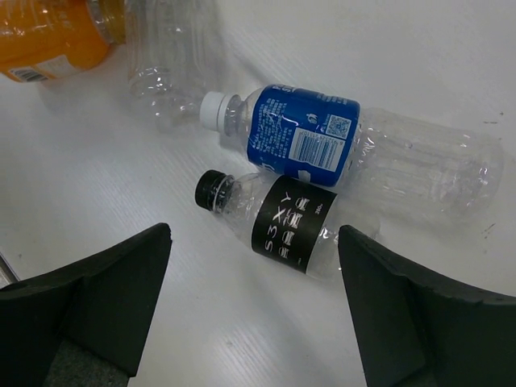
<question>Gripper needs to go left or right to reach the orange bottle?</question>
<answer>Left.</answer>
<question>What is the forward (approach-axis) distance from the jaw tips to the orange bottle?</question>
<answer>7.0 in.</answer>
